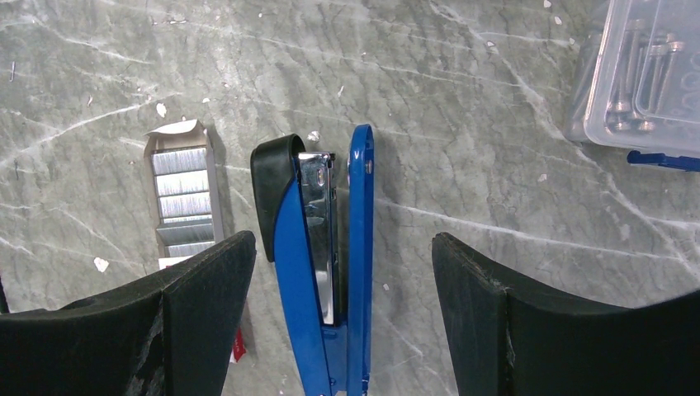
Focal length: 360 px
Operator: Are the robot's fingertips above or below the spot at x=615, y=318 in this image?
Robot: Above.
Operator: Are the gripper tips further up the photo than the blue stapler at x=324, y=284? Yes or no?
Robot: Yes.
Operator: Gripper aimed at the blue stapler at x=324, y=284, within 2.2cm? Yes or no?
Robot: No.
